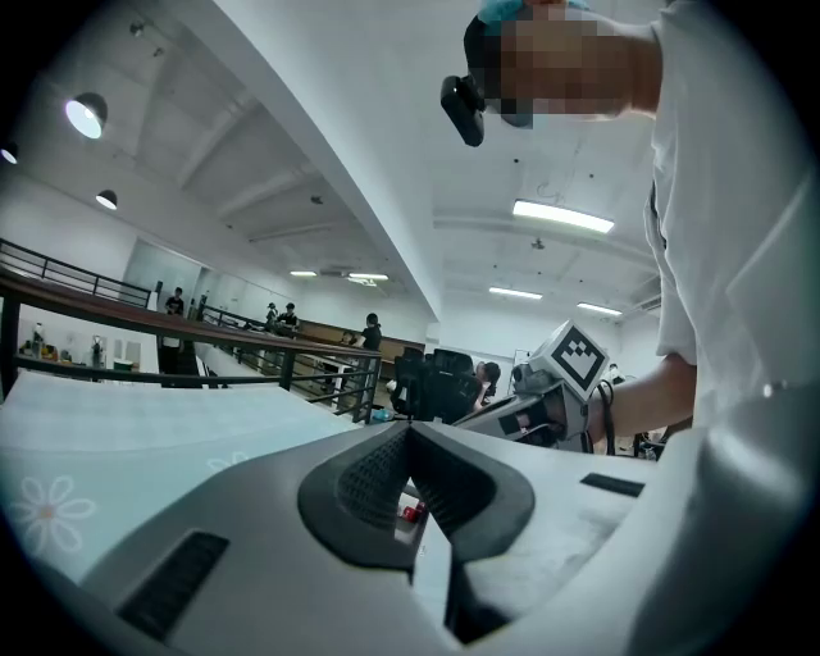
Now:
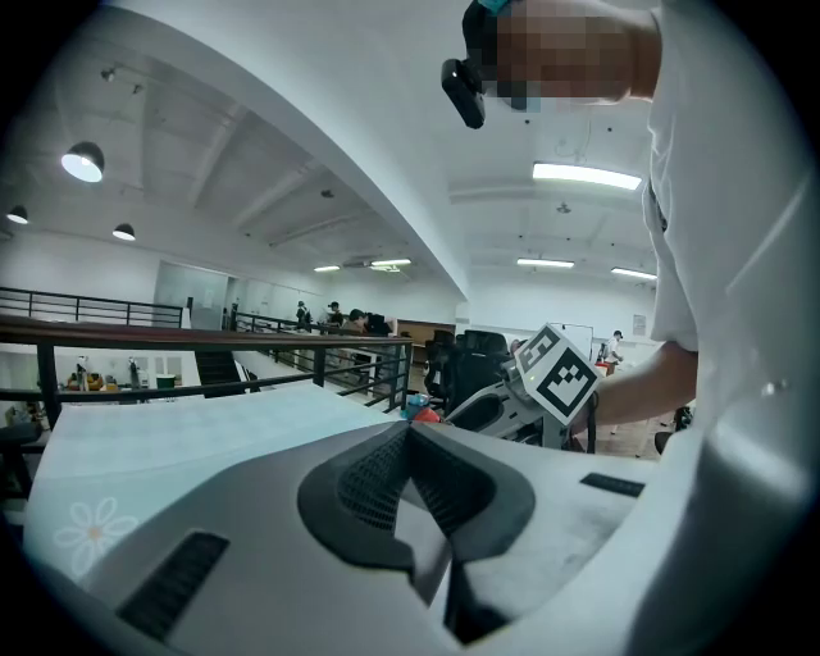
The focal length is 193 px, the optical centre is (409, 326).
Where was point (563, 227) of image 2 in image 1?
[535, 261]
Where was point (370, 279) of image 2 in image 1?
[345, 291]
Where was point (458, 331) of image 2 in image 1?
[427, 350]
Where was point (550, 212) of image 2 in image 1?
[525, 246]
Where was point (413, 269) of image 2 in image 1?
[389, 286]
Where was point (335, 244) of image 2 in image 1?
[315, 249]
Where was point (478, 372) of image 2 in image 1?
[444, 390]
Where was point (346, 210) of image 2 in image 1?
[332, 219]
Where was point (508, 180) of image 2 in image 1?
[489, 212]
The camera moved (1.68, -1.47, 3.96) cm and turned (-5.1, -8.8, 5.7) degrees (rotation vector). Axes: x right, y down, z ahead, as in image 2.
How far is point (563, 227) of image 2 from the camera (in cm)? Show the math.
Same point in image 1: (535, 261)
Lens distortion: too large to triangulate
Estimated depth: about 309.3 cm
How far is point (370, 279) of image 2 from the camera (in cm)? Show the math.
Same point in image 1: (345, 291)
Lens distortion: small
Corrected for the turn = (345, 291) rotated by (5.1, 8.8, -5.7) degrees = (372, 280)
Parallax in x = 372 - 370 = 2 px, too small to triangulate
Estimated depth: about 630.9 cm
